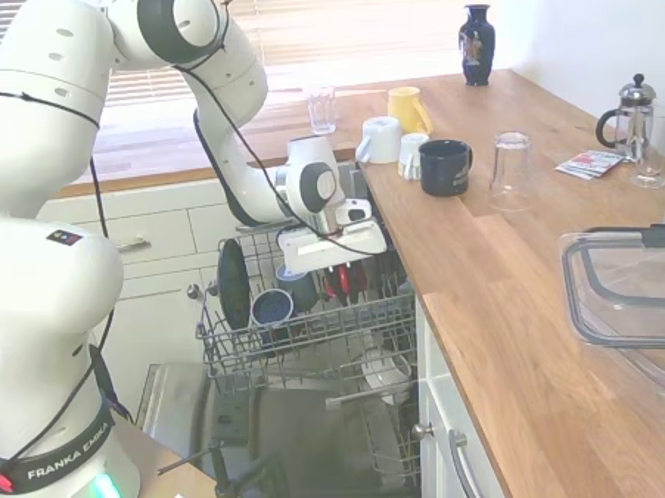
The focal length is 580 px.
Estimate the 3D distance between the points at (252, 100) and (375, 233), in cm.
39.4
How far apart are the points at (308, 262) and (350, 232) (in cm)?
10.0
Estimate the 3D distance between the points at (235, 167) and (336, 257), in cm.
28.4
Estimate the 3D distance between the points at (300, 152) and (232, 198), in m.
0.140
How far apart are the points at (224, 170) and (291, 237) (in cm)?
22.0
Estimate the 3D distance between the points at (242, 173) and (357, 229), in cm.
25.6
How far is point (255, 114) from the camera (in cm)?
84.5
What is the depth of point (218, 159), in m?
0.927
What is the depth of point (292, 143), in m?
1.047
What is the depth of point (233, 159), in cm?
93.6
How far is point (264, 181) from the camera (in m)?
0.981
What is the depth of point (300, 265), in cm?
111.1
